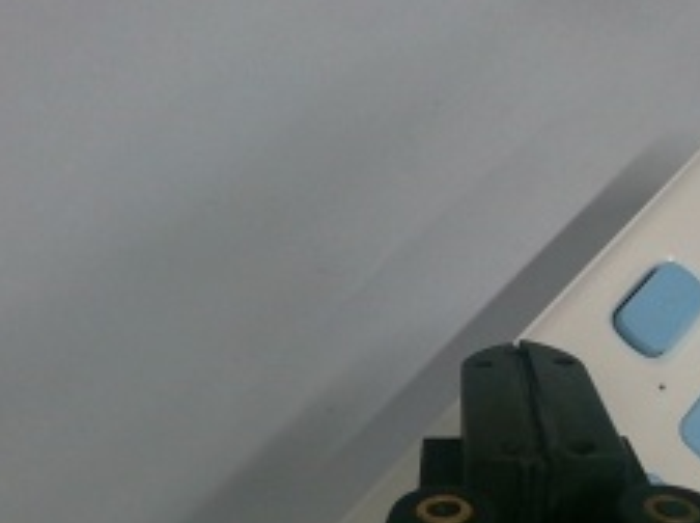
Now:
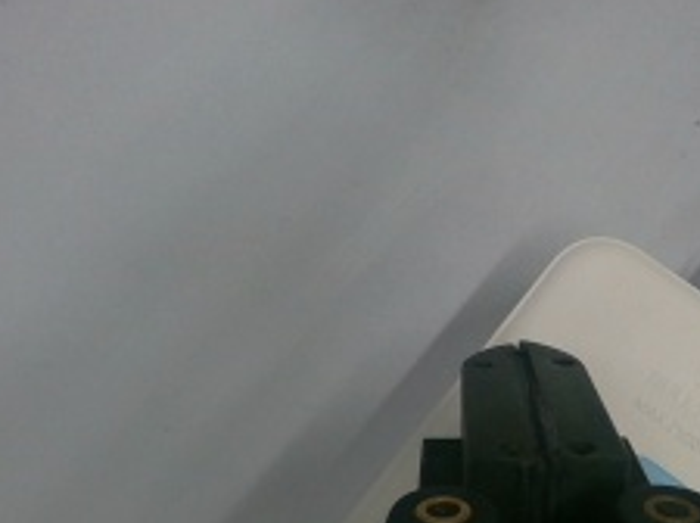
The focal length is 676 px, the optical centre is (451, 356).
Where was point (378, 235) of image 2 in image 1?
[519, 128]
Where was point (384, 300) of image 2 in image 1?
[522, 184]
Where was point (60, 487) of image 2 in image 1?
[217, 310]
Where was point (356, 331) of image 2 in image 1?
[496, 208]
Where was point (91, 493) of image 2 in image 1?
[246, 319]
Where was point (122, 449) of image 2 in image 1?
[277, 284]
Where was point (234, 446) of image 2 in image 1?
[381, 294]
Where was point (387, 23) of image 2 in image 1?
out of view
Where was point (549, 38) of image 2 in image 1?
out of view
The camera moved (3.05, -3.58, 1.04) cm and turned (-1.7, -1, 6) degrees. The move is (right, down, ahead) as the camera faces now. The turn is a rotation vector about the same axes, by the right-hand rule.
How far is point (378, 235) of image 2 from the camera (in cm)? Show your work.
Match in image 1: (519, 128)
Lens distortion: small
With the camera's turn undone = (519, 128) rotated by (1.7, 1, -6) degrees = (506, 98)
Parallax in y = 98 − 235 = -137 px
Pixels from centre = 98 − 356 = -258 px
Depth = (focal length × move down − pixels from centre × move ahead) ÷ parallax = (676 × (-3.58) − (-258) × 1.04) ÷ (-137) = (-2420.08 − (-268.32)) ÷ (-137) = -2151.76 ÷ (-137) = 15.7 cm
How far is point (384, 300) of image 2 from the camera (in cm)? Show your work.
Match in image 1: (522, 184)
Lens distortion: small
With the camera's turn undone = (522, 184) rotated by (1.7, 1, -6) degrees = (515, 155)
Parallax in y = 155 − 300 = -145 px
Pixels from centre = 155 − 356 = -201 px
Depth = (focal length × move down − pixels from centre × move ahead) ÷ parallax = (676 × (-3.58) − (-201) × 1.04) ÷ (-145) = (-2420.08 − (-209.04)) ÷ (-145) = -2211.04 ÷ (-145) = 15.2 cm
